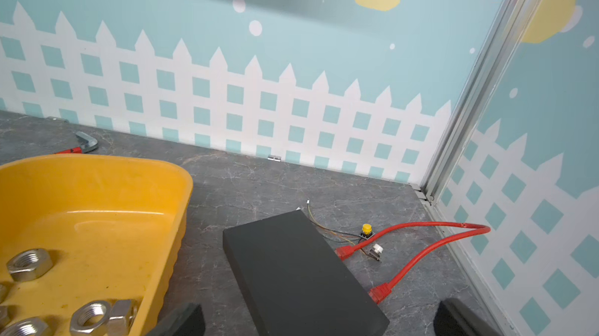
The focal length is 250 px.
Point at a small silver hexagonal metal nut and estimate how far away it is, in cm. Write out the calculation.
Pixel: (89, 318)
Endpoints: (72, 316), (106, 323)
Apparent span = sqrt((106 - 72)^2 + (323 - 316)^2) = 35 px
True span ≈ 2.6 cm
Distance = focal length * true span / apparent span = 250 * 2.6 / 35 = 18.6 cm
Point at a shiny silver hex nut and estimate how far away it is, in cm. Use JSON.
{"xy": [30, 264], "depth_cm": 21.9}
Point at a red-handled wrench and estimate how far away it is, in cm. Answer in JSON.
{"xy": [89, 143], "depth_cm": 38.0}
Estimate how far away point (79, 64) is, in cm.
42.8
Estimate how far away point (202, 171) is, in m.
0.398
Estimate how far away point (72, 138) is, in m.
0.395
